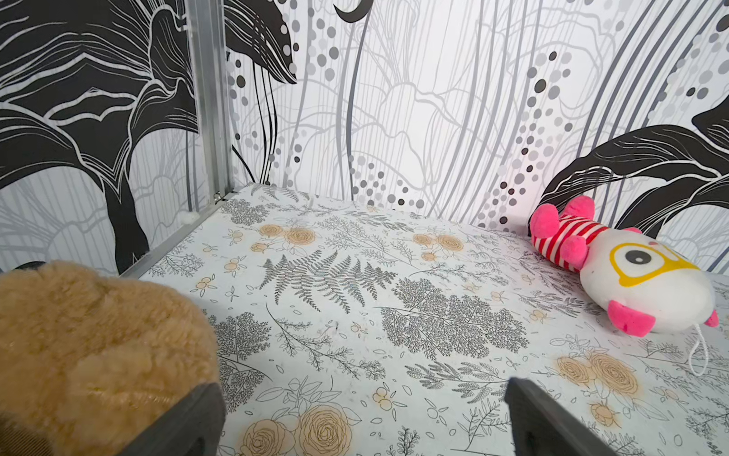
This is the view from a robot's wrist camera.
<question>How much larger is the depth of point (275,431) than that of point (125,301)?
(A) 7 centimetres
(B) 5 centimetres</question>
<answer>(B) 5 centimetres</answer>
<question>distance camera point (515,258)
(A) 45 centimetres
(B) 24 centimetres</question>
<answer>(A) 45 centimetres</answer>
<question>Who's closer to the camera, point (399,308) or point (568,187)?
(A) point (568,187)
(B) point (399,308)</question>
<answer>(B) point (399,308)</answer>
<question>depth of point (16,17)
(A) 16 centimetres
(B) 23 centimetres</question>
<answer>(B) 23 centimetres</answer>
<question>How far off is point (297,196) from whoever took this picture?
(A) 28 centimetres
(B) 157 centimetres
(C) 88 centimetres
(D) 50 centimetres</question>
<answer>(D) 50 centimetres</answer>
